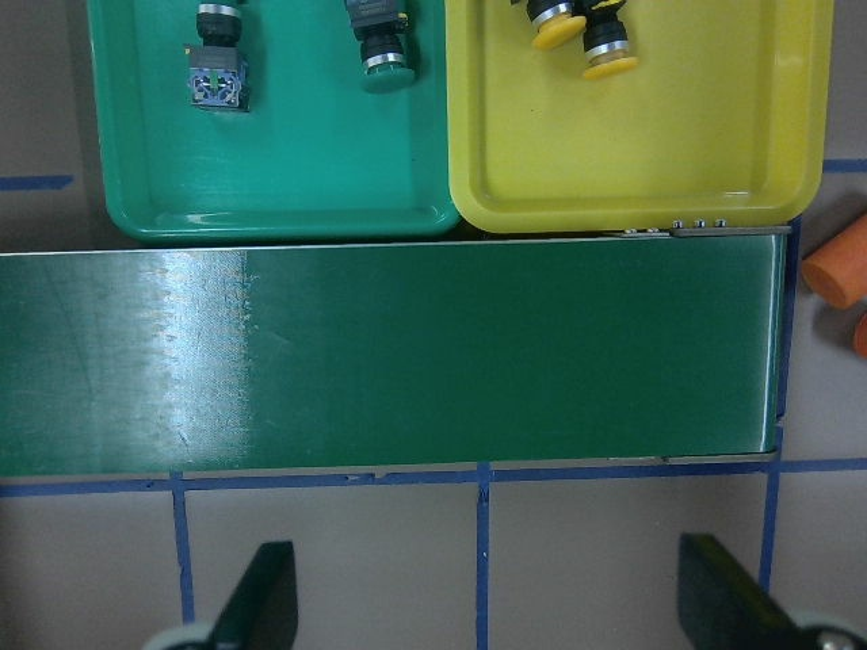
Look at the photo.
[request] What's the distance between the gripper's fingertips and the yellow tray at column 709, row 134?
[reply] Roughly 40.9 centimetres.
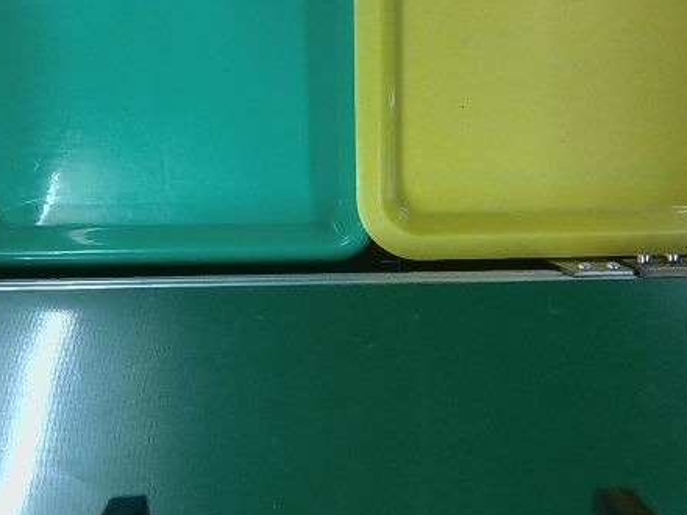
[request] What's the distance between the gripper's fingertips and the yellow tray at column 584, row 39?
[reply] Roughly 34.9 centimetres.
